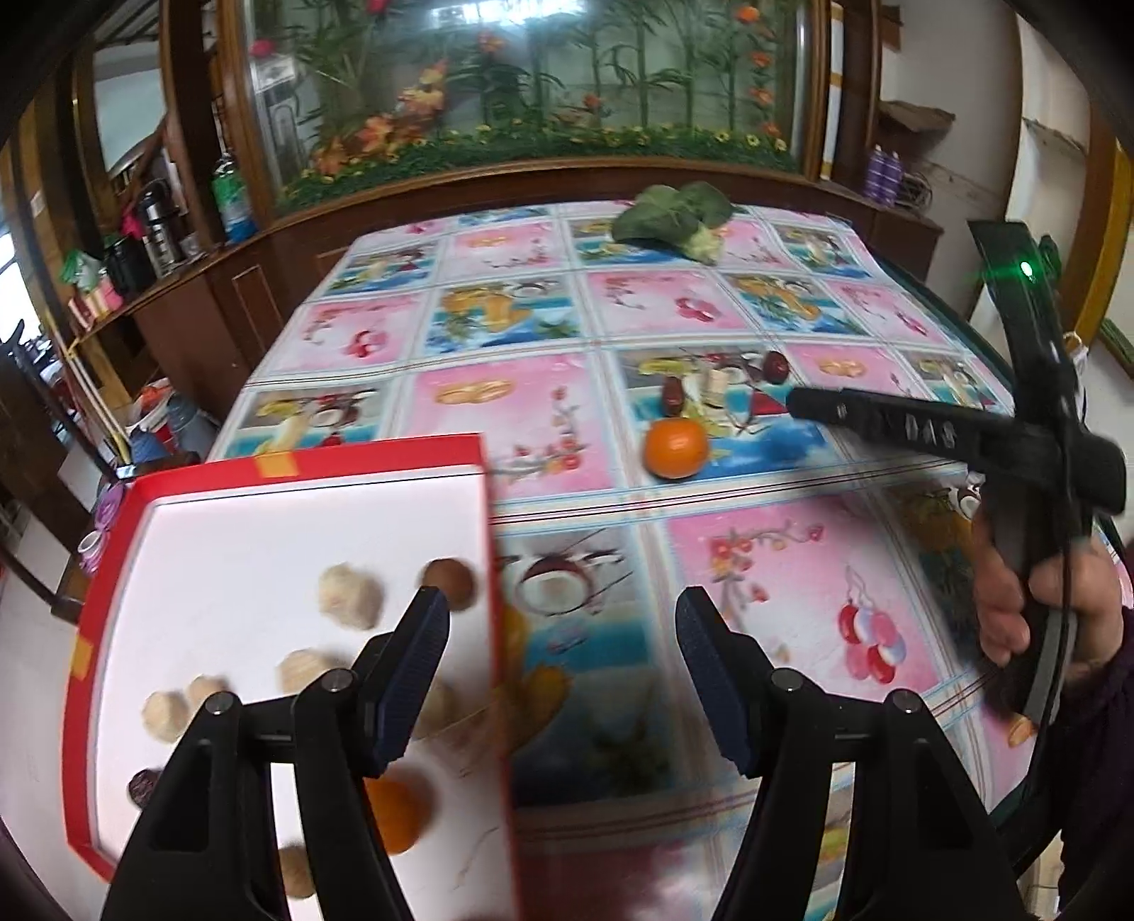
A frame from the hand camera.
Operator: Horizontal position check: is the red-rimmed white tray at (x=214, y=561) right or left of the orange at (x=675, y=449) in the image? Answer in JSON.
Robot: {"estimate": "left"}
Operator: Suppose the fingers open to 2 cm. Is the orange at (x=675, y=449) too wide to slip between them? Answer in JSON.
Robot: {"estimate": true}
